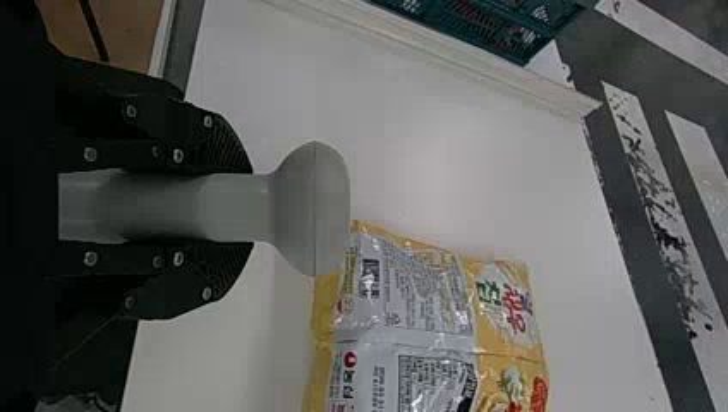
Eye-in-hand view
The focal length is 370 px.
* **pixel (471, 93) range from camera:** 528 mm
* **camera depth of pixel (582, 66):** 2460 mm
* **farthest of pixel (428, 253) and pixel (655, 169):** pixel (655, 169)
